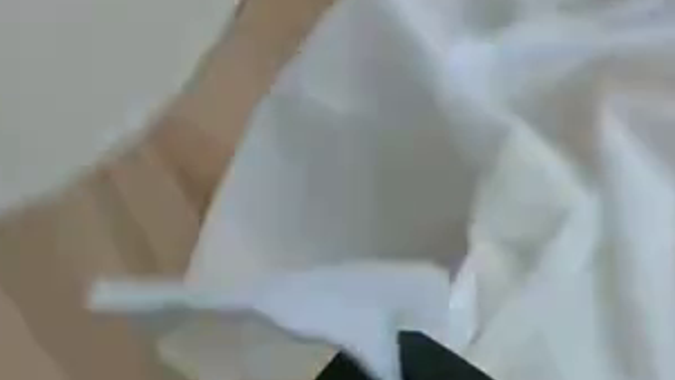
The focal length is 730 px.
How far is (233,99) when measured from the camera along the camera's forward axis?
29.9 centimetres

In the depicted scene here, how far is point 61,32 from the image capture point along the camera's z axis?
1.004ft

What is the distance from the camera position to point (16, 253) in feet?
1.03

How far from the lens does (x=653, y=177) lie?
0.829 ft

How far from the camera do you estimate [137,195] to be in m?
0.30

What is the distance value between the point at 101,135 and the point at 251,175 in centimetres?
6.9

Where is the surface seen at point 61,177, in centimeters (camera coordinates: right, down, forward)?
(-11.6, -0.5, 30.9)

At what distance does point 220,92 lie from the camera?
29.9 centimetres

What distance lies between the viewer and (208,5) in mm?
298

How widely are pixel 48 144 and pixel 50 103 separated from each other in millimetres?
17

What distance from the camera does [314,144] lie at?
0.28m

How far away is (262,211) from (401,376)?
0.663ft

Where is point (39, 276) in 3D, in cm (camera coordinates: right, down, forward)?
(-12.9, 3.7, 31.2)

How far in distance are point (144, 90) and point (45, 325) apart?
110 millimetres

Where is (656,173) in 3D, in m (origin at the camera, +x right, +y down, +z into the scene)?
(0.111, -0.006, 0.254)

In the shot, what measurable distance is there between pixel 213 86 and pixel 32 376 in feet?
0.49

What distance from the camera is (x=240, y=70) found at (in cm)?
29.8
